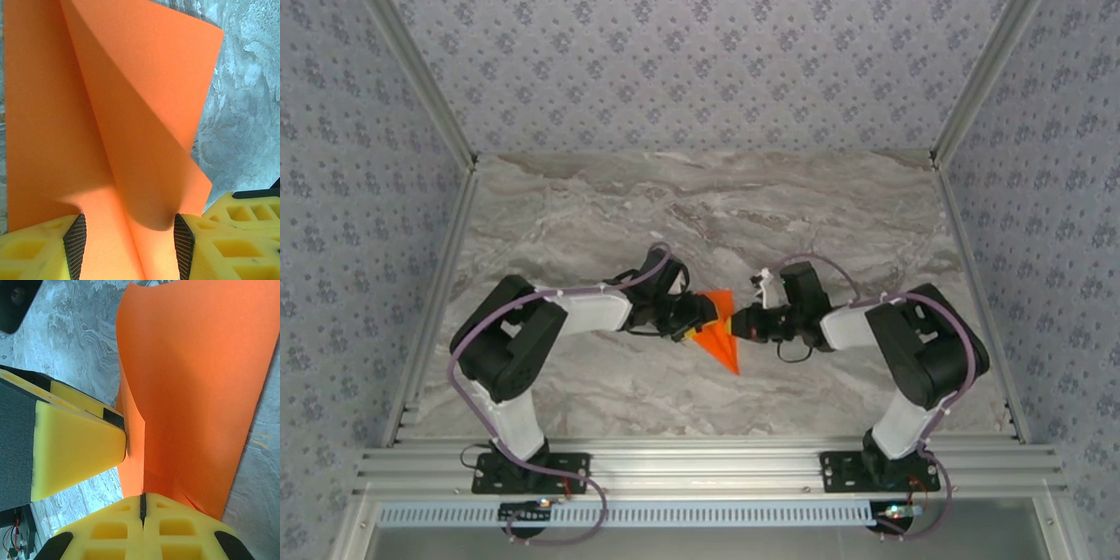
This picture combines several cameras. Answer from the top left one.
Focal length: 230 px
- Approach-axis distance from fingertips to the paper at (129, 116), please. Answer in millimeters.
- 13 mm
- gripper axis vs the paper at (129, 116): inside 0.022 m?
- No
